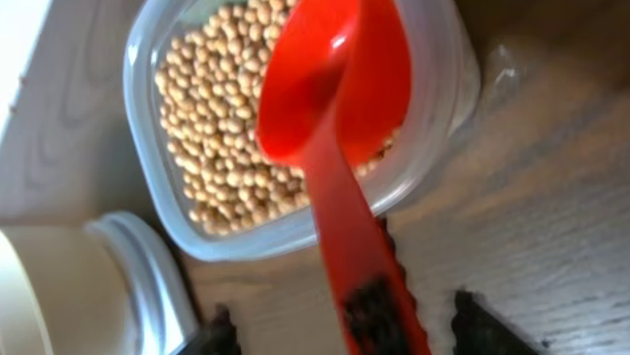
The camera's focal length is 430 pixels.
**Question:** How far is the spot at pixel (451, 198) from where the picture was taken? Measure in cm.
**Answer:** Roughly 18.3 cm from the viewpoint.

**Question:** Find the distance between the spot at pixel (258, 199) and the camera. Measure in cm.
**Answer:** It's 18.4 cm away.

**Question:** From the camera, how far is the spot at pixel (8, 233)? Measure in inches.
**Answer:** About 12.0 in.

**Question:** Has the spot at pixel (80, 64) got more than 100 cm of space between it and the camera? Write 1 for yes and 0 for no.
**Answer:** 0

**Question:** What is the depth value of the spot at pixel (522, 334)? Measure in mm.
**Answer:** 169 mm.

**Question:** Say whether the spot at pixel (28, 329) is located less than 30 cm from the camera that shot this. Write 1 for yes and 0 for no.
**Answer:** 0

